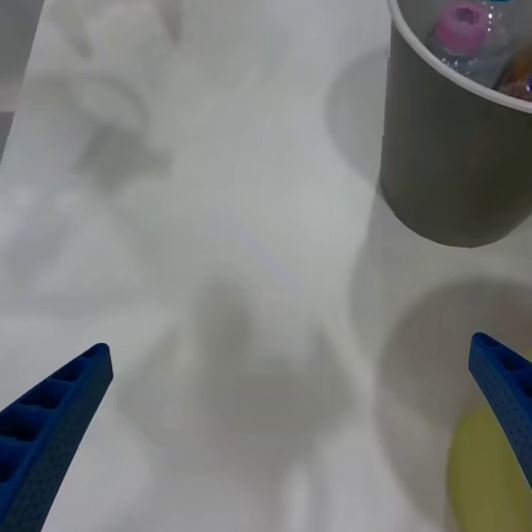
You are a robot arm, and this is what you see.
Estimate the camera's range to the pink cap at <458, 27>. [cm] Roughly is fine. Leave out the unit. 31
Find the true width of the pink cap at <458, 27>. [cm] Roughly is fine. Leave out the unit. 3
